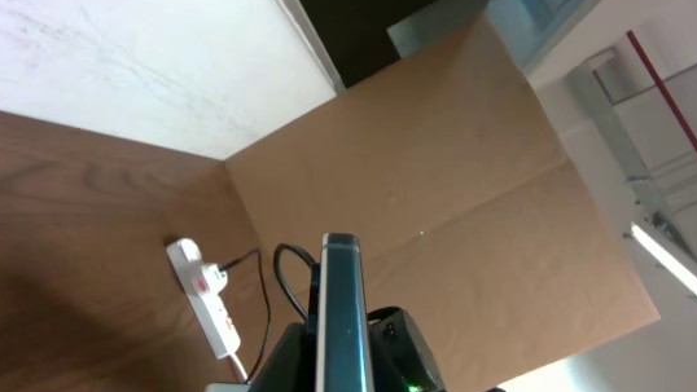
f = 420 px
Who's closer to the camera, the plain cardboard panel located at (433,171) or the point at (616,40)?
Should be the plain cardboard panel located at (433,171).
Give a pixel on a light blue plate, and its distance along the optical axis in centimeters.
This photo doesn't show any light blue plate.
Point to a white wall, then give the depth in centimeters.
(84,53), 47.5 cm
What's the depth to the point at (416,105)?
Roughly 104.4 cm from the viewpoint.
